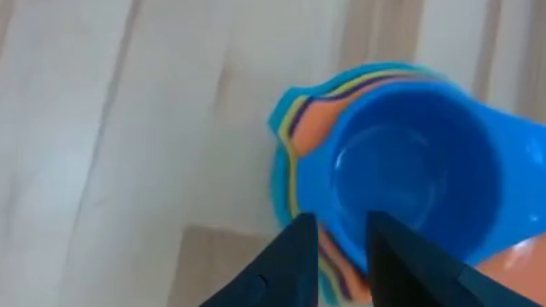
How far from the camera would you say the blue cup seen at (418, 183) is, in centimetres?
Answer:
About 16.1 centimetres
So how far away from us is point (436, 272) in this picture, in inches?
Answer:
About 2.8 inches
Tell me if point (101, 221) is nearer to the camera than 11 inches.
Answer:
Yes
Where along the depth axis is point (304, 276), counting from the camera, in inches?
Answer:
About 2.8 inches
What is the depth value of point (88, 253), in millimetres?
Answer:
About 182 millimetres
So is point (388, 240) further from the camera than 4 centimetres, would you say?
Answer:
Yes
